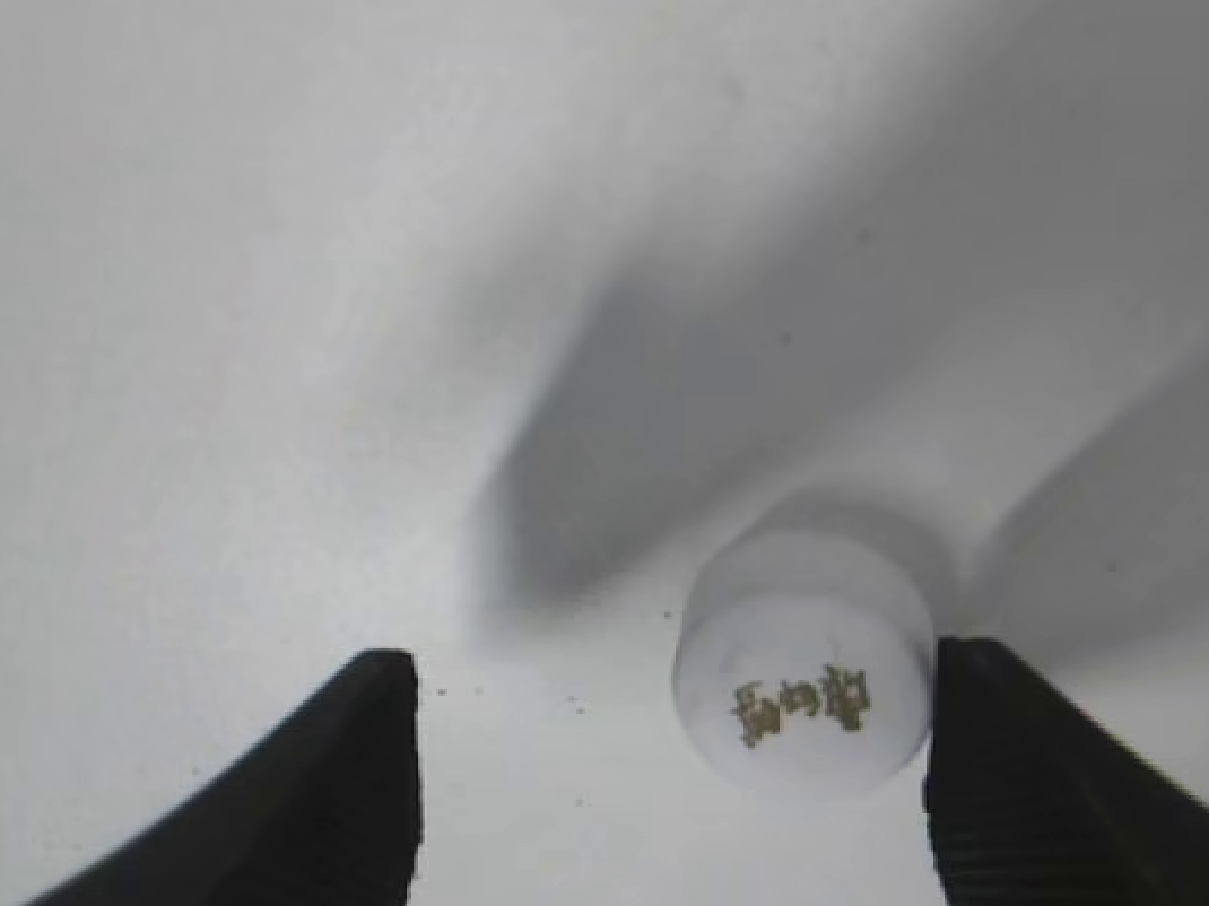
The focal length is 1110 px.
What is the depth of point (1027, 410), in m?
0.101
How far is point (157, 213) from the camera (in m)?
0.107
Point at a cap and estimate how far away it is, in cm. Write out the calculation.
Location: (807, 672)
Edge pixels: (798, 793), (811, 529)
Span in pixels = sqrt((811 - 798)^2 + (793 - 529)^2) = 264 px
Real span ≈ 2.6 cm
Depth = focal length * real span / span in pixels = 1110 * 2.6 / 264 = 10.9 cm
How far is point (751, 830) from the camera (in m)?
0.125
